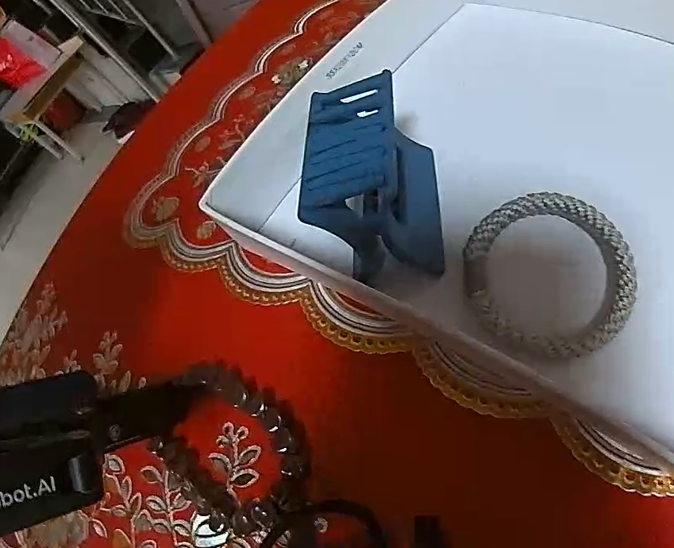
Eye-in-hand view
How far back from the lens is point (40, 200)? Round it. Don't use digits. two hundred thirty-nine centimetres
does point (48, 503) exceed 6 centimetres in distance from the camera yes
How far away does point (209, 434) sit from the point where this was shot? Round it. Don't use digits. seventeen centimetres
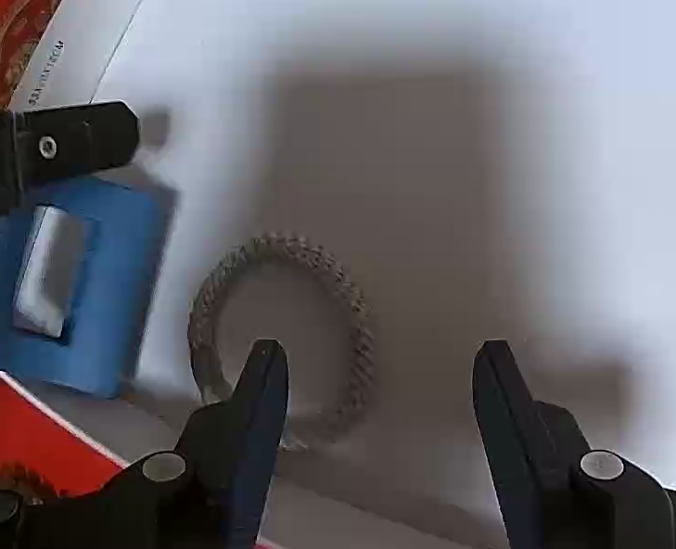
How far back from the lens is point (177, 345)? Round it. Don't use digits. seventeen centimetres
does point (145, 119) exceed 42 centimetres in distance from the camera no
How far away does point (93, 508) sit from the point where this was shot? Round it. Don't use digits. eight centimetres
